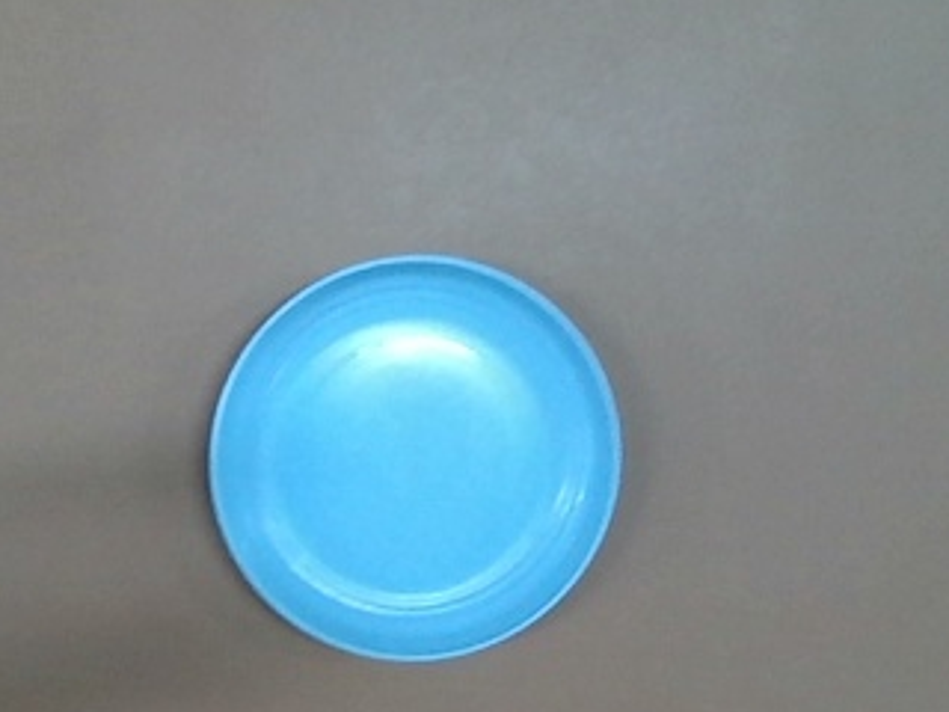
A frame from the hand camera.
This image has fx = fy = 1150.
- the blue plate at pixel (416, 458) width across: 199 mm
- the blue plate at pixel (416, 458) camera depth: 573 mm
